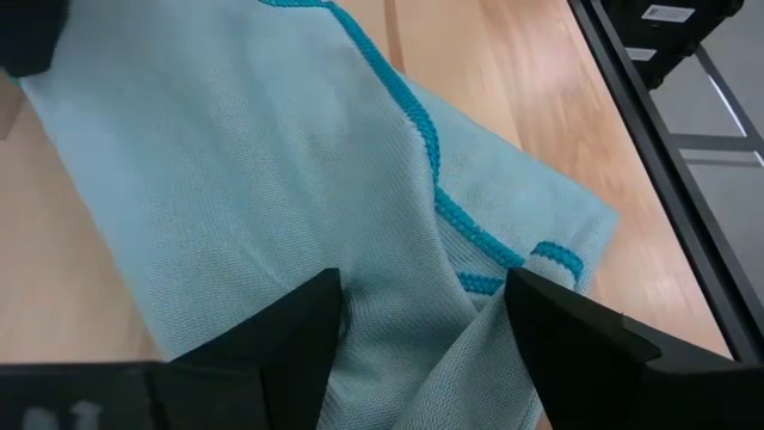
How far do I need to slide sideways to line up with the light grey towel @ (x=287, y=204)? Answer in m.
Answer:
Left 0.040 metres
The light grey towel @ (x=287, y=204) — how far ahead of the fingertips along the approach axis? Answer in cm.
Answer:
~1.7 centimetres
